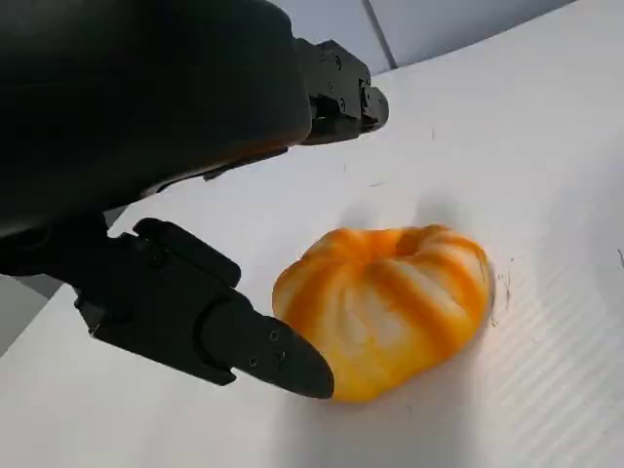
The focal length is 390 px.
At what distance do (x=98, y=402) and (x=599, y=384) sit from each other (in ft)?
1.039

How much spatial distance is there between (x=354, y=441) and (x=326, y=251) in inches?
3.66

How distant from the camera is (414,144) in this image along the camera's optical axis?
1.015ft

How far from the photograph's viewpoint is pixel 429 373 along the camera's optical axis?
17.3 cm

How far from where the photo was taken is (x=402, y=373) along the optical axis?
161mm

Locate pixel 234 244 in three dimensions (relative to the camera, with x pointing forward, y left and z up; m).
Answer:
(0.349, 0.075, -0.008)

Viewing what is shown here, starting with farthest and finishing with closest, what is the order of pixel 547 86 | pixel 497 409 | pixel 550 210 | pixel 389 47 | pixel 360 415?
pixel 389 47 > pixel 547 86 > pixel 550 210 > pixel 360 415 > pixel 497 409

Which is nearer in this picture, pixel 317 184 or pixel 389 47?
pixel 317 184

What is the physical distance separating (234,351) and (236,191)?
0.343 metres

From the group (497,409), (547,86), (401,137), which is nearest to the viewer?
(497,409)

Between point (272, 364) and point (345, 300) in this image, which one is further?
point (345, 300)

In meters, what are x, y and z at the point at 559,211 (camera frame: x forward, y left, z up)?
(0.199, -0.126, 0.013)

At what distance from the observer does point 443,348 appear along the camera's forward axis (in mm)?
158

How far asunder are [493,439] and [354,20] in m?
0.400

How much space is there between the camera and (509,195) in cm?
22.4

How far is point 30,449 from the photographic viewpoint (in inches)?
11.45

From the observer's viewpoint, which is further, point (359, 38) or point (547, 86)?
point (359, 38)

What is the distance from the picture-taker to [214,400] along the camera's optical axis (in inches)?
8.99

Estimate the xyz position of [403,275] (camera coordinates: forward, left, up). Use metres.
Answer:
(0.161, -0.036, -0.017)

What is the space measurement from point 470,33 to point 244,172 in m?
0.281

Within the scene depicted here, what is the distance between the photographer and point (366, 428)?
6.69 inches

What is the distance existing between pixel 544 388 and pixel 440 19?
364 millimetres

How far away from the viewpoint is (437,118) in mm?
321
